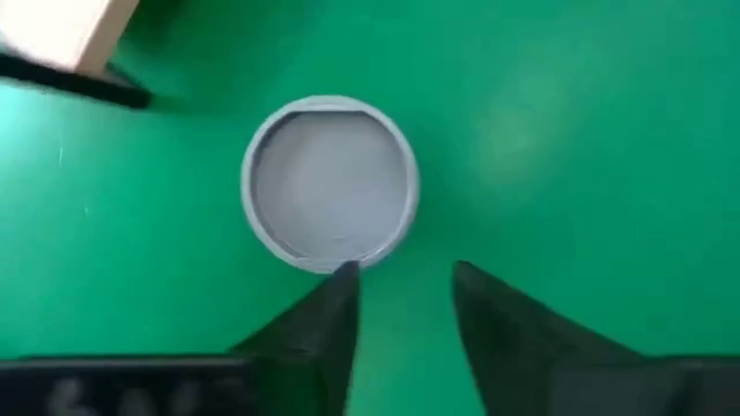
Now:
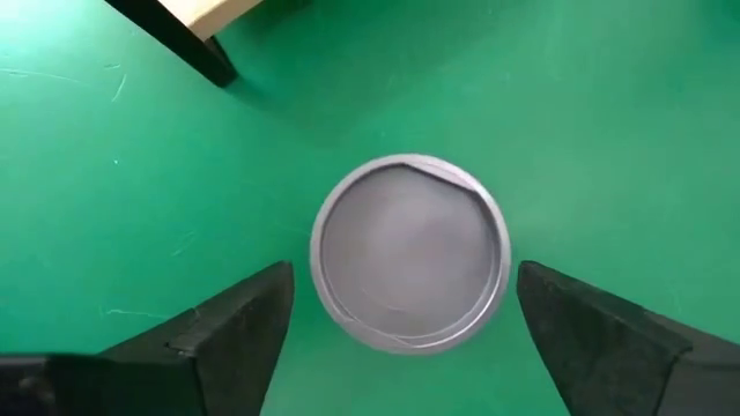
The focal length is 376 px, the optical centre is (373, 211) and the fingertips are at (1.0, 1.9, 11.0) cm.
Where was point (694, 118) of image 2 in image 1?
out of view
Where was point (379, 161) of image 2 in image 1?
[274, 116]
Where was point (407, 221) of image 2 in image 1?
[317, 157]
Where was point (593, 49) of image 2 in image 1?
out of view
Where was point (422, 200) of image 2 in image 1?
[325, 137]
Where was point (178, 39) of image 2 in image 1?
[79, 84]
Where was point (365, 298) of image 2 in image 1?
[309, 234]
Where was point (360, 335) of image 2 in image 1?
[314, 265]
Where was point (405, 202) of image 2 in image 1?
[312, 145]
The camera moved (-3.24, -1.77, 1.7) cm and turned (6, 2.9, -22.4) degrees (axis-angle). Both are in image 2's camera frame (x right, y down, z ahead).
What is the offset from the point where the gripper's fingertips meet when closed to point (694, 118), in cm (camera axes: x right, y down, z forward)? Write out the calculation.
Same point in image 1: out of view, so can't triangulate
Estimated depth: about 17.7 cm
Right of the camera: about 15.3 cm
Down from the camera: about -4.4 cm
Offset = (right, down, depth) - fingertips = (15.3, -4.4, 17.7) - (1.0, 1.9, 11.0) = (14.3, -6.3, 6.7) cm
Between the fingers? no
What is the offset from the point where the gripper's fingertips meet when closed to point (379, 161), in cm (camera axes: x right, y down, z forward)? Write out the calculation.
Same point in image 1: (274, 116)
Lens distortion: small
With the camera's turn undone = (274, 116) rotated by (-6, -2.9, 22.4) degrees = (292, 122)
Parallax in x = 292 - 379 = -87 px
Pixels from centre = 292 - 373 = -81 px
Depth = (focal length * move right - pixels from centre * move ahead) / parallax = (376 * (-3.24) - (-81) * 1.7) / (-87) = (-1218.24 - (-137.7)) / (-87) = -1080.54 / (-87) = 12.4 cm
Right of the camera = (x - centre x) * depth / focal length = (379 - 373) * 12.4 / 376 = 0.2 cm
Down from the camera = (y - centre y) * depth / focal length = (161 - 211) * 12.4 / 376 = -1.6 cm
Offset = (right, down, depth) - fingertips = (0.2, -1.6, 12.4) - (1.0, 1.9, 11.0) = (-0.8, -3.5, 1.4) cm
Between the fingers? no
